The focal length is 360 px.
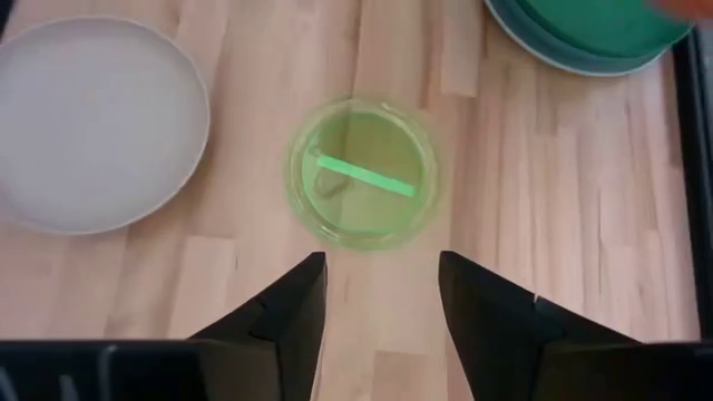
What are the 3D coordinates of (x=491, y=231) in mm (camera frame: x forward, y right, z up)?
(359, 136, -28)

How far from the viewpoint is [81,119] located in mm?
323

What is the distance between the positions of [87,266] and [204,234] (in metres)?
0.098

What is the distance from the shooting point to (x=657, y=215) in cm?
38.8

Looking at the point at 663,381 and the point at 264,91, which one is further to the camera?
the point at 264,91

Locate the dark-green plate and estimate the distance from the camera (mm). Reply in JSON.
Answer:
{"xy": [596, 23], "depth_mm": 362}

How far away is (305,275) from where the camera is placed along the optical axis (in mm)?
85

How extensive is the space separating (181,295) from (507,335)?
0.303m

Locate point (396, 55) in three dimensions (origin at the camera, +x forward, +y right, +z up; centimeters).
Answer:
(38.2, 4.4, 15.7)

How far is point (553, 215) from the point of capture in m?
0.371

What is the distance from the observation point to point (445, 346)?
33.3cm

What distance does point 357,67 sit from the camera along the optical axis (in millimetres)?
374

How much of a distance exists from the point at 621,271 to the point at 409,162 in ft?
0.811

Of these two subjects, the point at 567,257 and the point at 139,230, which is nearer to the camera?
the point at 139,230

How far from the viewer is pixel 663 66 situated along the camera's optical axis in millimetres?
427

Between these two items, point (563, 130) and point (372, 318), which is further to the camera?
point (563, 130)

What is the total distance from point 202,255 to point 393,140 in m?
0.209

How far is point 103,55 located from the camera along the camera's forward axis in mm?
338
